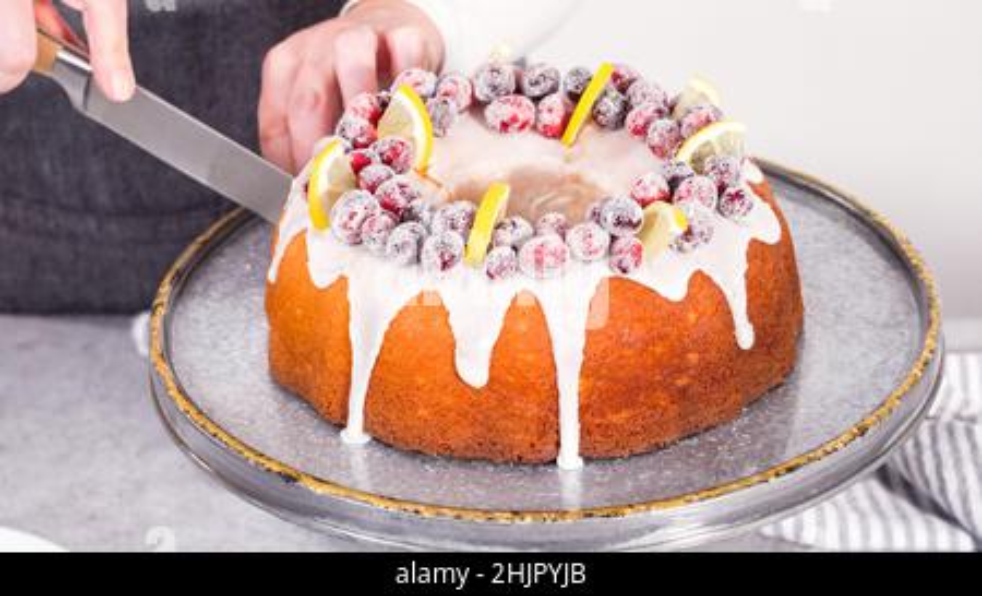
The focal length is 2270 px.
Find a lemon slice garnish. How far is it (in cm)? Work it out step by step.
Pixel: (328, 182)
Edge pixels: (317, 228), (339, 140)
Size in the image = sqrt((339 - 317)^2 + (228 - 140)^2) = 91 px
Real size ≈ 4.0 cm
Distance = focal length * real size / size in the image = 2270 * 4.0 / 91 = 99.8 cm
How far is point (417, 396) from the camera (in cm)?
98.9
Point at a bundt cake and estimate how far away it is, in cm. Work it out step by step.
Pixel: (533, 269)
Edge pixels: (271, 273), (795, 265)
Size in the image = sqrt((795 - 271)^2 + (273 - 265)^2) = 524 px
Real size ≈ 22.9 cm
Distance = focal length * real size / size in the image = 2270 * 22.9 / 524 = 99.2 cm
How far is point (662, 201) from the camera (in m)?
0.983
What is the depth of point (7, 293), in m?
1.319
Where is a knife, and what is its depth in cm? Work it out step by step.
Pixel: (169, 134)
Edge pixels: (38, 55), (284, 201)
Size in the image = sqrt((284 - 38)^2 + (201 - 55)^2) = 286 px
Real size ≈ 13.2 cm
Distance = focal length * real size / size in the image = 2270 * 13.2 / 286 = 104.8 cm
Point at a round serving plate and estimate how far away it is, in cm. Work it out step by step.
Pixel: (551, 503)
Edge pixels: (177, 431), (937, 385)
Size in the image = sqrt((937 - 177)^2 + (431 - 385)^2) = 761 px
Real size ≈ 32.7 cm
Distance = focal length * real size / size in the image = 2270 * 32.7 / 761 = 97.5 cm
